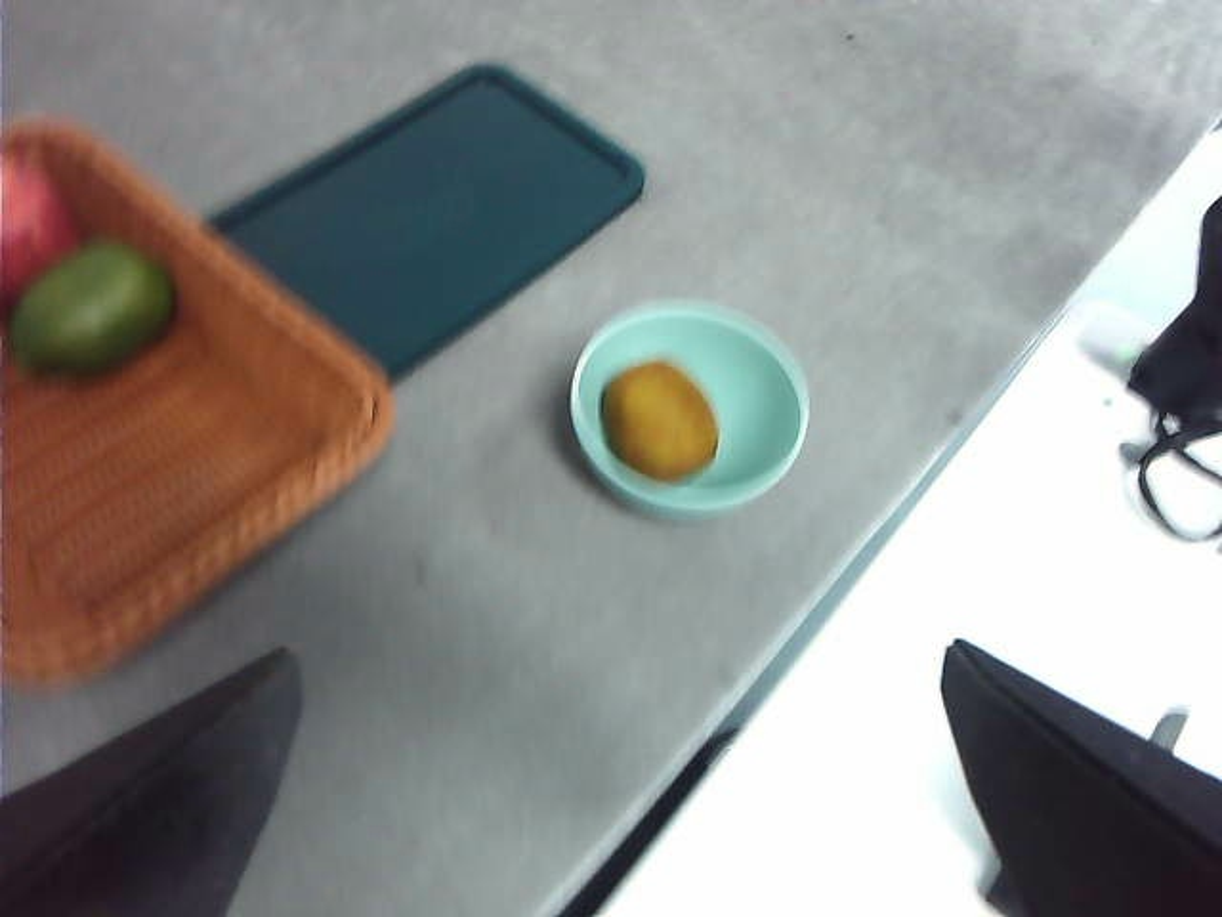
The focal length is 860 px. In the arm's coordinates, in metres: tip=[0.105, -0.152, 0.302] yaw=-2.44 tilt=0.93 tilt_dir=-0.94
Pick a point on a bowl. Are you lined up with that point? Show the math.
Bowl: at (753, 383)
Spot straight below the gripper: (575, 900)
Gap right in the image ≈ 0.090 m
Gap up in the image ≈ 0.247 m
Image right, in the arm's axes = (cos(yaw), sin(yaw)) = (cos(-2.44), sin(-2.44)) = (-0.764, -0.645)
Image up, in the arm's axes = (-sin(yaw), cos(yaw)) = (0.645, -0.764)
Move = gap right * image right + gap up * image up = 0.090 * (-0.764, -0.645) + 0.247 * (0.645, -0.764) = (0.091, -0.247) m
New position = tip + move = (0.105, -0.152) + (0.091, -0.247) = (0.196, -0.399) m
Length of the move = sqrt(0.091^2 + (-0.247)^2) = 0.263 m
Lined up (within 0.02 m)? 0.263 >= 0.02, so no
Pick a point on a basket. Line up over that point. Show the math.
Basket: at (155, 472)
Spot straight below the gripper: (575, 900)
Gap right in the image ≈ -0.214 m
Gap up in the image ≈ 0.189 m
Image right, in the arm's axes = (cos(yaw), sin(yaw)) = (cos(-2.44), sin(-2.44)) = (-0.764, -0.645)
Image up, in the arm's axes = (-sin(yaw), cos(yaw)) = (0.645, -0.764)
Move = gap right * image right + gap up * image up = -0.214 * (-0.764, -0.645) + 0.189 * (0.645, -0.764) = (0.285, -0.006) m
New position = tip + move = (0.105, -0.152) + (0.285, -0.006) = (0.390, -0.158) m
Length of the move = sqrt(0.285^2 + (-0.006)^2) = 0.285 m
Lined up to begin with (within 0.02 m)? 0.285 >= 0.02, so no
